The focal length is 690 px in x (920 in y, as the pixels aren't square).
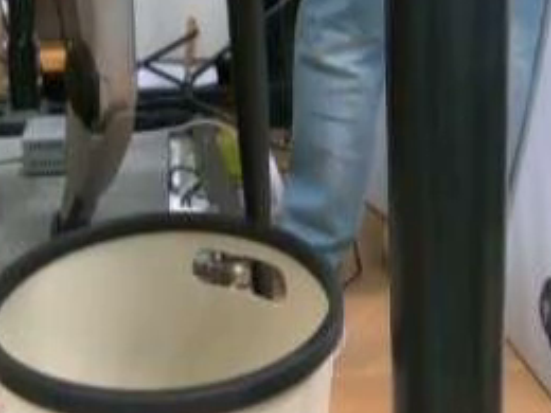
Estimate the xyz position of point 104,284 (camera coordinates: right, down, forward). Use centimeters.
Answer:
(-12.7, 4.3, 49.7)

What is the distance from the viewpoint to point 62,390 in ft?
1.039

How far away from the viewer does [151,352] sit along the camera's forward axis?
0.516 meters

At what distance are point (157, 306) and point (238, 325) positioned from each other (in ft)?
0.205

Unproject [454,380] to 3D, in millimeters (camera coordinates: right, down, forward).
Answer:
(72, 54, 292)

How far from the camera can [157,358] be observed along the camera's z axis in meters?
0.519

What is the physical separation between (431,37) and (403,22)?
1.1 centimetres

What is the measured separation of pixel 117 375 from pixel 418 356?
27.9cm

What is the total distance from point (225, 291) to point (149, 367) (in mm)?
74

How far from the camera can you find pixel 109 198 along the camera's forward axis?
1432 millimetres

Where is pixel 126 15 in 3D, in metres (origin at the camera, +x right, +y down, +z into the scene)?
(-0.208, -0.197, 0.946)

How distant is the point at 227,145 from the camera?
1.718 meters

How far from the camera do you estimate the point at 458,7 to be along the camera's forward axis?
0.263 m

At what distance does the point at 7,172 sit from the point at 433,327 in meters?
1.391

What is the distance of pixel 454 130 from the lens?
0.272 metres

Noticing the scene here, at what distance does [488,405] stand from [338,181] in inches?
39.12

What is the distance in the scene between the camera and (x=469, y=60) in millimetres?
268

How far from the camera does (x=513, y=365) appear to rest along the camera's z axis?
1201mm
